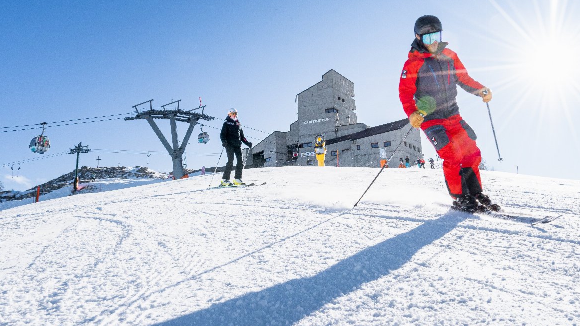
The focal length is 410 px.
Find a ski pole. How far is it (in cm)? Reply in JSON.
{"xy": [383, 166], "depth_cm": 412.1}
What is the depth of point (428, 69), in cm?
387.9
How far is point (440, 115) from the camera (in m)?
3.800
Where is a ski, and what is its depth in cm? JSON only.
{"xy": [513, 217], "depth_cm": 300.1}
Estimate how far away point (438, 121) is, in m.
3.784
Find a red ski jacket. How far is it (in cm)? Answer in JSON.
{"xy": [433, 82], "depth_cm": 384.4}
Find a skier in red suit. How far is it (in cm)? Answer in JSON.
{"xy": [443, 111], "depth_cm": 380.2}
